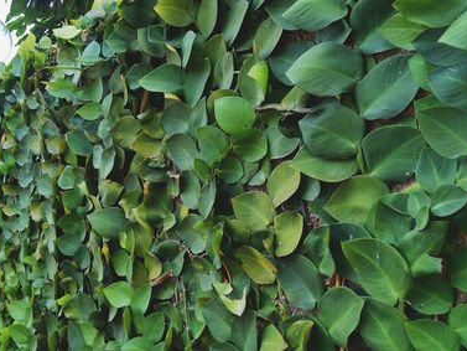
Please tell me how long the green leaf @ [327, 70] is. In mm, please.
101
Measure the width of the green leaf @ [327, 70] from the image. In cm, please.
6.9
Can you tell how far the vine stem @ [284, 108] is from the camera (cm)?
98.6
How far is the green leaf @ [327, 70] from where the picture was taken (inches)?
35.8
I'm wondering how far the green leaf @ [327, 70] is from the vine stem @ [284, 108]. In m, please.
0.100
